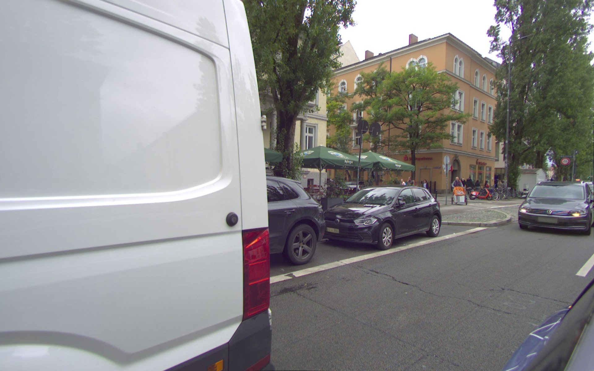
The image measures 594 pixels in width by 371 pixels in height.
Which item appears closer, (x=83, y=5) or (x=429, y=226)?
(x=83, y=5)

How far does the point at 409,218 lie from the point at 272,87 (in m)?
6.75

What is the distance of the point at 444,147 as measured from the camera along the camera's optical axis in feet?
110

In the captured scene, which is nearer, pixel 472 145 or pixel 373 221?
pixel 373 221

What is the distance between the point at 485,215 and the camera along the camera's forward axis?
41.7 ft

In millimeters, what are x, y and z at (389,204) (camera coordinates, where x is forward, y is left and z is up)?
(7245, -2264, -522)

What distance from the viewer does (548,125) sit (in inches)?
1131

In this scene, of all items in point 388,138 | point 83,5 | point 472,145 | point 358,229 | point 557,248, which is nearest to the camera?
point 83,5

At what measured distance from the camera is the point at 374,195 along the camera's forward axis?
355 inches

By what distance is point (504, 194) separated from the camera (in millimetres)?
26402

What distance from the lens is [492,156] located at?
43.2m

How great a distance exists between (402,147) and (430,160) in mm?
3893

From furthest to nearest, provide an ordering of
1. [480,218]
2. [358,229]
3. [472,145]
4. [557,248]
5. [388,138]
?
1. [472,145]
2. [388,138]
3. [480,218]
4. [557,248]
5. [358,229]

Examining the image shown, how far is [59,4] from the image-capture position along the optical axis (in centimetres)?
110

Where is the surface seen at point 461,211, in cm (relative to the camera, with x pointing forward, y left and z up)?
(1456, -799, -135)

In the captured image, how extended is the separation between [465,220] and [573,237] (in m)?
3.05

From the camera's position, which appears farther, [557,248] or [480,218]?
[480,218]

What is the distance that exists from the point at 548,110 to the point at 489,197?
34.3 ft

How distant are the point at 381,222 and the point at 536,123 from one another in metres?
32.1

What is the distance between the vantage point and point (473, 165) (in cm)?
3925

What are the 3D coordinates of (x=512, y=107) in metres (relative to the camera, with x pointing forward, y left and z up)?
(31.67, -22.65, 7.36)

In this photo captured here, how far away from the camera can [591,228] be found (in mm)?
9211

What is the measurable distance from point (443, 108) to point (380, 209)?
31738 mm
